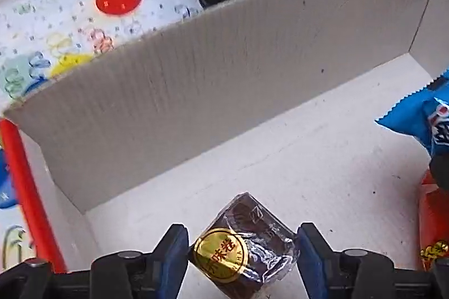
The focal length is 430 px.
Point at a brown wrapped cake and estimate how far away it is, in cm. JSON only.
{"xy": [247, 254], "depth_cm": 13.9}
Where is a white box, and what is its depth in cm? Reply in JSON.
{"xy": [258, 73], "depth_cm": 24.2}
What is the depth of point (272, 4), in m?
0.208
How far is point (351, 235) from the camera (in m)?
0.245
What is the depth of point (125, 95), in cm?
19.9
